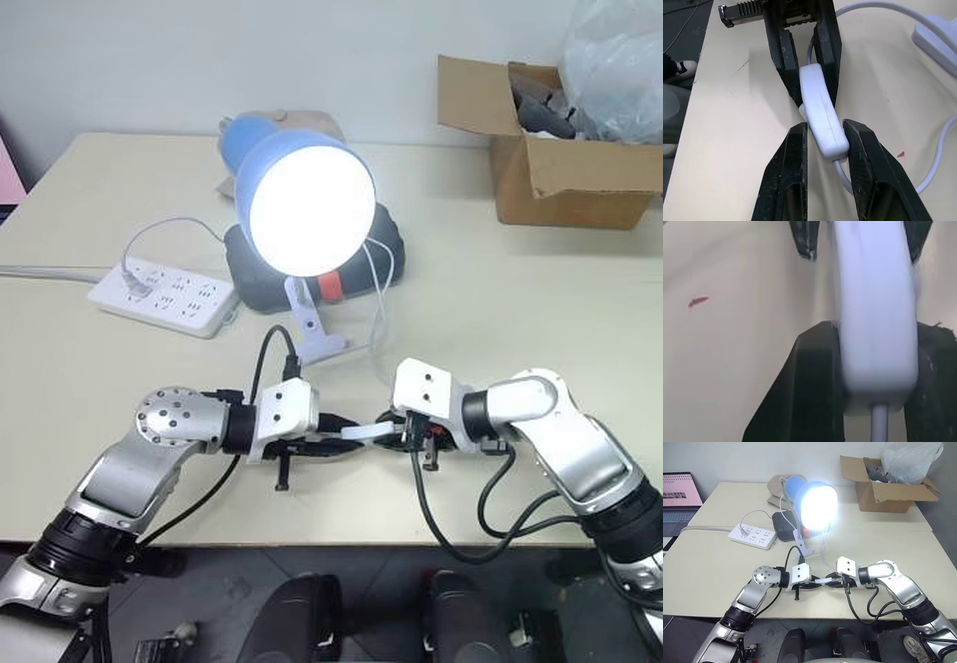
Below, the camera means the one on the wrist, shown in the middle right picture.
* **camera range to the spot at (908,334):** 7.2 cm
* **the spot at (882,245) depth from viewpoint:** 7.8 cm
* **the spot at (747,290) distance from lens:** 14.2 cm
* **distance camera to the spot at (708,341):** 13.6 cm
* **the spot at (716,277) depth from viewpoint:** 14.6 cm
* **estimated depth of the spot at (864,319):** 7.3 cm
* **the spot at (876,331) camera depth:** 7.2 cm
